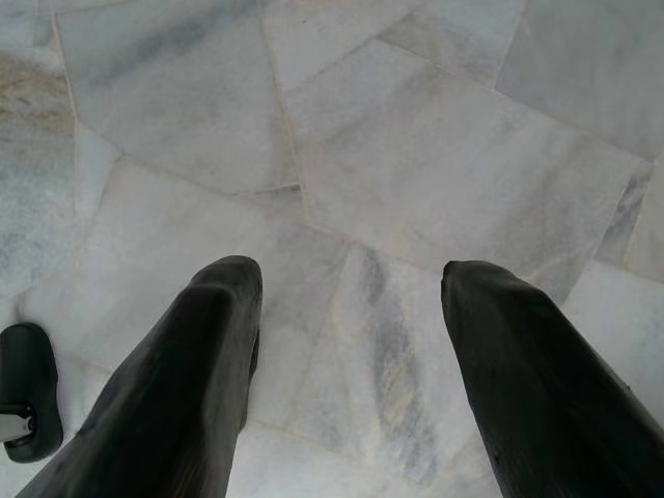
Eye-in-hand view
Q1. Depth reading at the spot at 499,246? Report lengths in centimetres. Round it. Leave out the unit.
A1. 68

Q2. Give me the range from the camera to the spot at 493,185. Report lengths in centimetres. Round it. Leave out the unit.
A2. 69

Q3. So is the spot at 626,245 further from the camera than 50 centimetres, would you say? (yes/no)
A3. yes

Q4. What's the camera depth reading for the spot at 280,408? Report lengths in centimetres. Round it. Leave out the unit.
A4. 64

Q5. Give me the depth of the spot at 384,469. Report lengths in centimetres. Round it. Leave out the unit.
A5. 65

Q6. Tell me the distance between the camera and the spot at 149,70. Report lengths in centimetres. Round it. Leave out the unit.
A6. 64

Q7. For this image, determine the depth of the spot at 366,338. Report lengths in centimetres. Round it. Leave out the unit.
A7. 65

